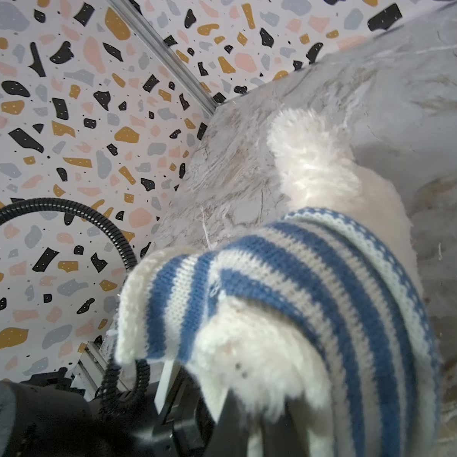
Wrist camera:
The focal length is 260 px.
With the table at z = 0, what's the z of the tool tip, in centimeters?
Approximately 21.3 centimeters.
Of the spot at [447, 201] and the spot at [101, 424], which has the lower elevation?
The spot at [447, 201].
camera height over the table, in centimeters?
Approximately 29.8 centimeters.
